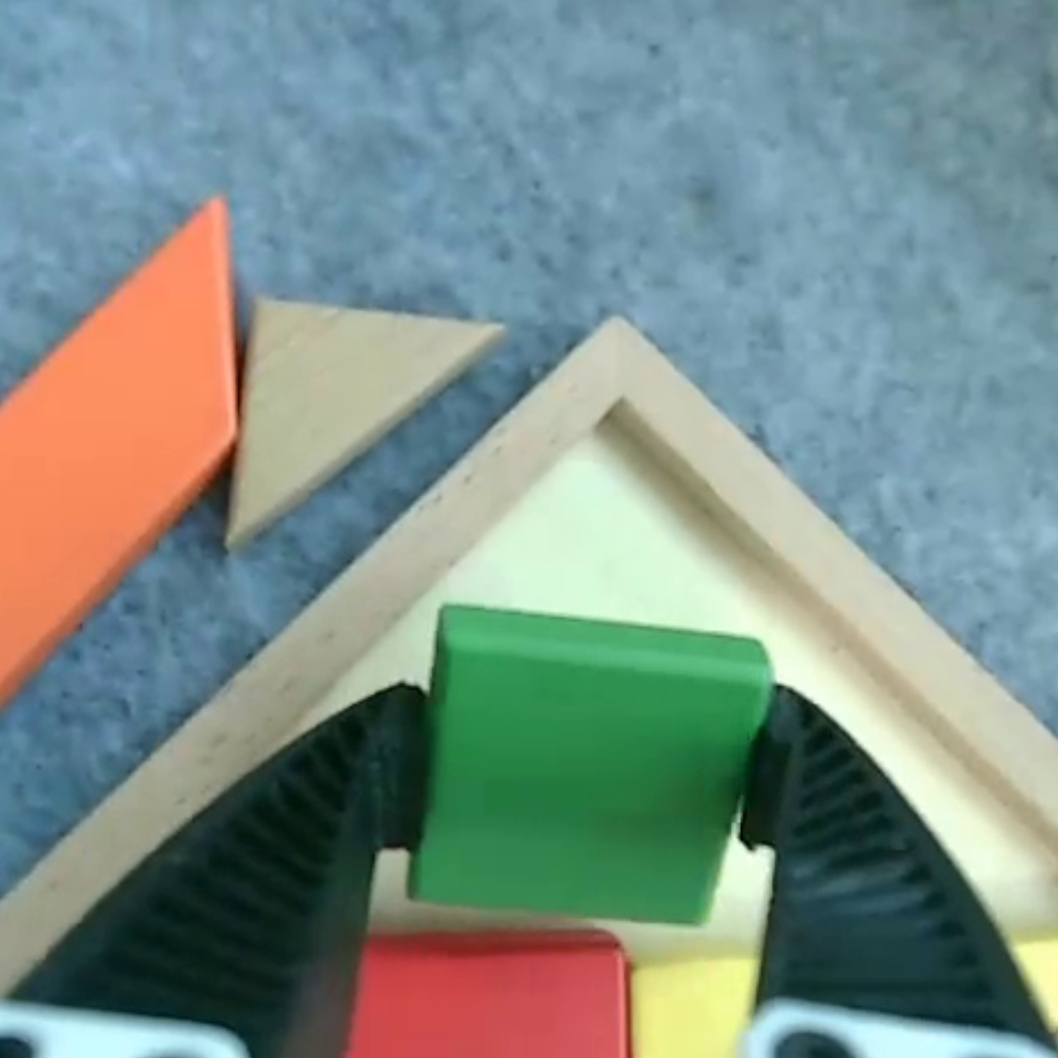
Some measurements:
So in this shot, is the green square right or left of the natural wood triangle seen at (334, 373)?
right

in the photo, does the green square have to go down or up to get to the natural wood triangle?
up

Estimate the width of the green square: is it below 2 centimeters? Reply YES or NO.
NO

